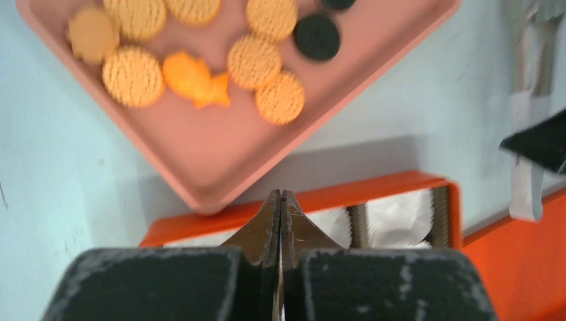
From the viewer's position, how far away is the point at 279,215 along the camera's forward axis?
0.107 meters

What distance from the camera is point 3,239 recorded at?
0.845ft

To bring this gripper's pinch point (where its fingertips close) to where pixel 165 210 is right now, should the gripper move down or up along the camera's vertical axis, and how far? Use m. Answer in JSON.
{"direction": "down", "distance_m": 0.032}

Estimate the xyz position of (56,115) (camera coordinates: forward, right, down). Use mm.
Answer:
(254, -204, -41)

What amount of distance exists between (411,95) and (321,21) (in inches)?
5.51

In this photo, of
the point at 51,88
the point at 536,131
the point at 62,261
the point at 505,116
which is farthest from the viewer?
the point at 505,116

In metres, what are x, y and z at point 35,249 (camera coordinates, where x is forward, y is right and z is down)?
(0.265, -0.232, 0.081)

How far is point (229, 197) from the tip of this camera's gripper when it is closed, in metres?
0.124

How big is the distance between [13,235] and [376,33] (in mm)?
402

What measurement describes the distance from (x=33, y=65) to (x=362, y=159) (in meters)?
0.329

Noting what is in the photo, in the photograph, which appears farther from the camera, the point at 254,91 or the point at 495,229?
the point at 495,229

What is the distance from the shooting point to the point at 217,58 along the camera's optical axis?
268 millimetres

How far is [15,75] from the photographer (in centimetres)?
24.2

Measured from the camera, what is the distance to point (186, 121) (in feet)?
0.888

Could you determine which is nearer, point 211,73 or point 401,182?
point 211,73

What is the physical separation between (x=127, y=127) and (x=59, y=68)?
8.6 centimetres

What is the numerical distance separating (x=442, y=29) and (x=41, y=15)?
15.40 inches

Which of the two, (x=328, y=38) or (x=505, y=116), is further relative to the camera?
(x=505, y=116)

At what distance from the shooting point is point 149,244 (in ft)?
0.768

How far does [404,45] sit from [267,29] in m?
0.139

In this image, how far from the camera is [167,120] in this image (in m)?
0.267

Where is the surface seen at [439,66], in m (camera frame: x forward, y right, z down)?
(0.337, 0.184, -0.112)

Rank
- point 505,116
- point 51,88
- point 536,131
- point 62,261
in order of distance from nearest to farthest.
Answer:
1. point 51,88
2. point 62,261
3. point 536,131
4. point 505,116

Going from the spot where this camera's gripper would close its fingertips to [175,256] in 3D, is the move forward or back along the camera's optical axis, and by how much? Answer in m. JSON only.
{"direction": "back", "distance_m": 0.116}

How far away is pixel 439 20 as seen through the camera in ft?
0.953

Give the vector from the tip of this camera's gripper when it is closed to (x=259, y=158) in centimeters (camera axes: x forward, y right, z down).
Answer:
(13.3, -2.3, -2.0)

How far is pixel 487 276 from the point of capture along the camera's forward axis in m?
0.403
